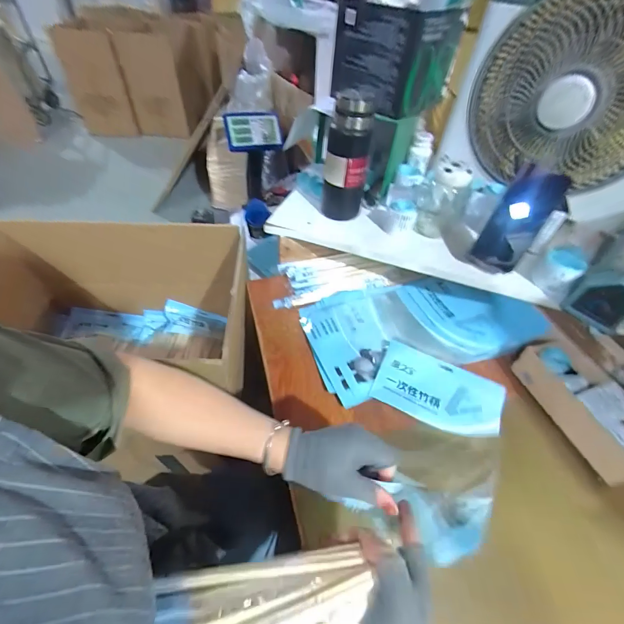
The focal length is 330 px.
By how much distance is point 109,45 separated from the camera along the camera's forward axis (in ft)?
6.321

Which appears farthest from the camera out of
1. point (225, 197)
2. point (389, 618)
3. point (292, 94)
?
point (225, 197)

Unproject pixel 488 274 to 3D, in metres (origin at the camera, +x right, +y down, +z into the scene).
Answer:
(0.312, -0.066, 0.575)

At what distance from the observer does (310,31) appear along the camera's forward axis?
1.187 meters

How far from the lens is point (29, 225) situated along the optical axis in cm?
68.2

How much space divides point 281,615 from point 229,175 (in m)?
1.729

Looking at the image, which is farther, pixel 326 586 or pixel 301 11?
pixel 301 11

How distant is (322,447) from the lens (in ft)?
1.199

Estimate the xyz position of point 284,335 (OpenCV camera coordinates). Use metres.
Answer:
(-0.051, 0.044, 0.619)

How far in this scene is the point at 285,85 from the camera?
1.398 metres

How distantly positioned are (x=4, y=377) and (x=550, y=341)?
70.1 cm

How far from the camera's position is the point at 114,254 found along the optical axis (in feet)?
2.482

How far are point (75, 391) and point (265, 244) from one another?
0.792 meters

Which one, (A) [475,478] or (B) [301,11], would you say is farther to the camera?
(B) [301,11]

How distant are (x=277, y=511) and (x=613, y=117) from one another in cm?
82.3

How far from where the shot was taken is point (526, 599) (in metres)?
0.470

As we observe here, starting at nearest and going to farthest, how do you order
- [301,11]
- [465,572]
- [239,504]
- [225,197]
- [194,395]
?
1. [194,395]
2. [239,504]
3. [465,572]
4. [301,11]
5. [225,197]

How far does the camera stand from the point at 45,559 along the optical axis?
16.9cm

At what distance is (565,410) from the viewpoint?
1.661 feet

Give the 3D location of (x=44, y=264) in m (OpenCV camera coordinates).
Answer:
(-0.611, -0.108, 0.746)

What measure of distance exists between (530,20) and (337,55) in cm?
34.1

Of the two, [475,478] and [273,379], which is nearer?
[475,478]

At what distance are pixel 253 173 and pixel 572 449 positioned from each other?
62.46 inches
